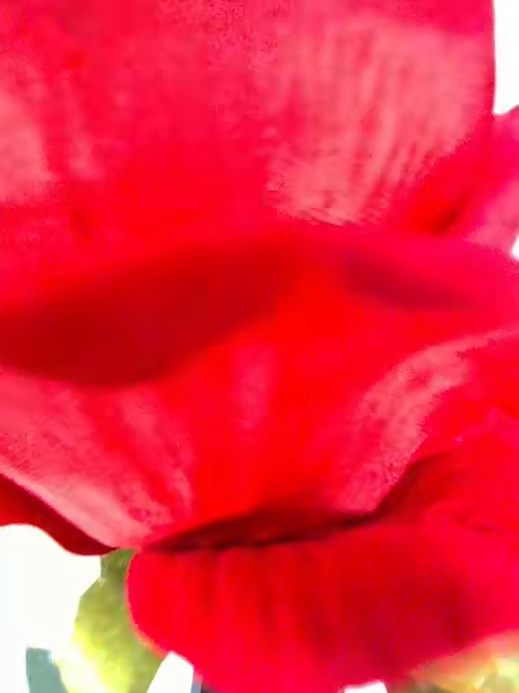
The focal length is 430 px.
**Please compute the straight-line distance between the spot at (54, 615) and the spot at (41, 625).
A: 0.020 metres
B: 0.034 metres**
A

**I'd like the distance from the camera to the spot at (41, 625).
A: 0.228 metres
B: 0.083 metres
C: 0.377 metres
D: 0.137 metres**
C

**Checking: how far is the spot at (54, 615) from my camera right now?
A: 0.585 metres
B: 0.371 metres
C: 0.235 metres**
B

